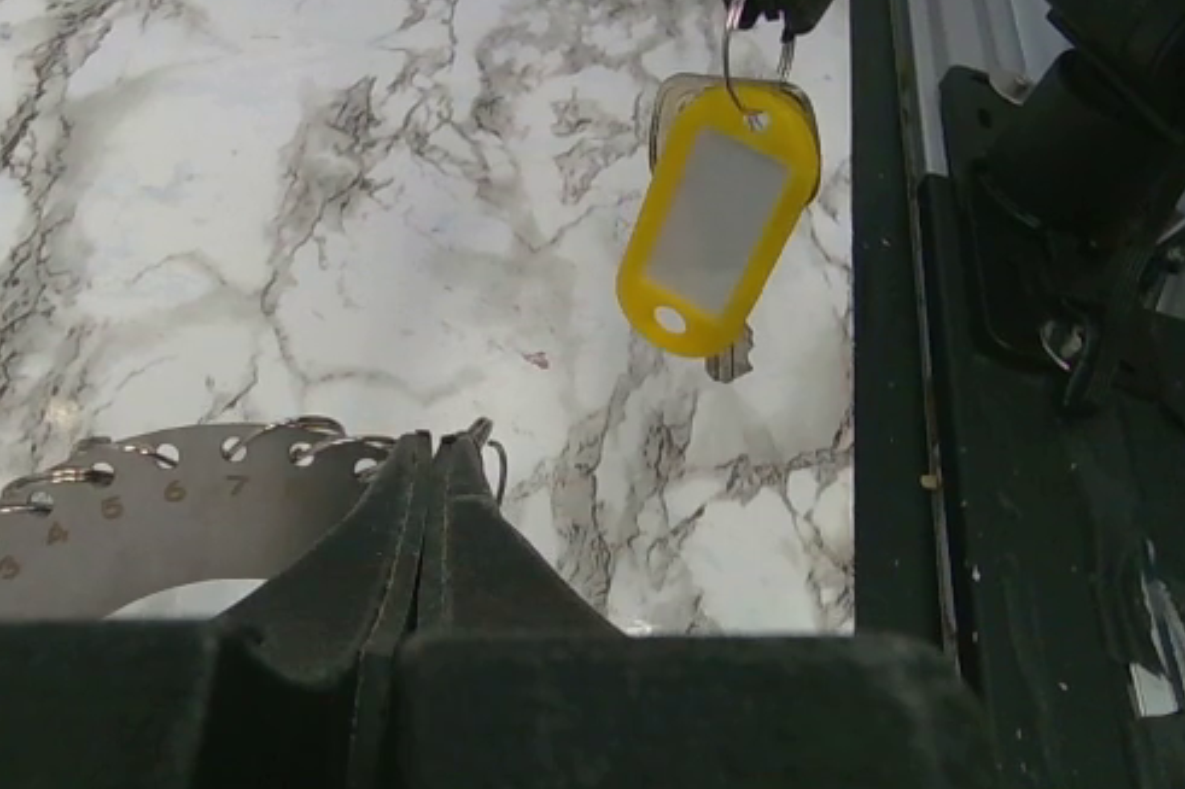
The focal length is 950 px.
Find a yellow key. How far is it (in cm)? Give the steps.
Position in the image: (739, 172)
Edge pixels: (652, 178), (782, 247)
Apparent size = sqrt((782 - 652)^2 + (247 - 178)^2) = 147 px
Actual size ≈ 2.1 cm
Depth = focal length * actual size / apparent size = 950 * 2.1 / 147 = 13.6 cm
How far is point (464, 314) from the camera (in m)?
0.316
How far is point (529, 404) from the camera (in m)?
0.297
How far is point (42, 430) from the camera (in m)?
0.259
